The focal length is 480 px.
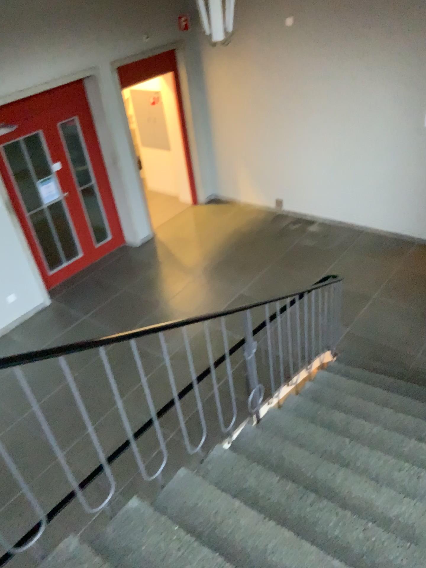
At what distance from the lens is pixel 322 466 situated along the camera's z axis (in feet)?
8.71

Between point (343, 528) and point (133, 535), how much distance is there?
96 cm

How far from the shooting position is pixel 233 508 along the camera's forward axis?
6.97 feet

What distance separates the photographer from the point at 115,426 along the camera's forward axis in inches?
165

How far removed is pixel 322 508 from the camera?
7.46ft

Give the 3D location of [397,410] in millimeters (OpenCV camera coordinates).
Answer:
(1354, 970, 3479)

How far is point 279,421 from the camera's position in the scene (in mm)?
3092

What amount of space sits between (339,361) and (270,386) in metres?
0.80

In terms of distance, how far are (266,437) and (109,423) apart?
5.89ft

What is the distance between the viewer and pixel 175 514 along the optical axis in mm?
2174

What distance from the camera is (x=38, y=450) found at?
3.88 meters

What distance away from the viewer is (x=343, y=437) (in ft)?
9.91

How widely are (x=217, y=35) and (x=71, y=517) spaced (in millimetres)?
3914

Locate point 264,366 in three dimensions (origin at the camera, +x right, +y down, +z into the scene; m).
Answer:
(0.47, 0.80, 4.32)

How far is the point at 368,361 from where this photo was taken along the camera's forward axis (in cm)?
443

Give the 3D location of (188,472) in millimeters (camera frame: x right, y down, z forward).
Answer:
(-118, 979, 2391)
